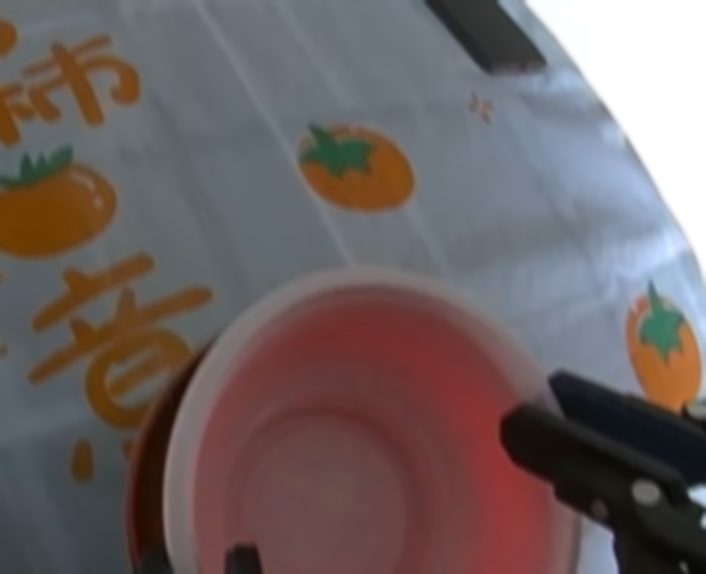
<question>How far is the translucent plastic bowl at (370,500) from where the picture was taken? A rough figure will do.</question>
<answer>18 centimeters</answer>
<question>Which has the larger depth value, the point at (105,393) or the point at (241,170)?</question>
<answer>the point at (241,170)</answer>
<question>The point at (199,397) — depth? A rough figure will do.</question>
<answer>12 centimeters</answer>
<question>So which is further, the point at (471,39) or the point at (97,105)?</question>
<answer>the point at (471,39)</answer>
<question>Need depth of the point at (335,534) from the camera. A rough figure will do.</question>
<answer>17 centimeters</answer>
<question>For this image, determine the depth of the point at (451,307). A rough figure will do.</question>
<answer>16 centimeters</answer>
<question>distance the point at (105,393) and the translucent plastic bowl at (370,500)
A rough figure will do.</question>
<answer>11 centimeters</answer>
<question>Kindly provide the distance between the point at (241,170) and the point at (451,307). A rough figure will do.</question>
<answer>15 centimeters</answer>
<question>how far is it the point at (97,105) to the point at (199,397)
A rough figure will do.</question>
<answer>20 centimeters</answer>
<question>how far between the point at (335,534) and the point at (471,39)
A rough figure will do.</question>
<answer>35 centimeters</answer>
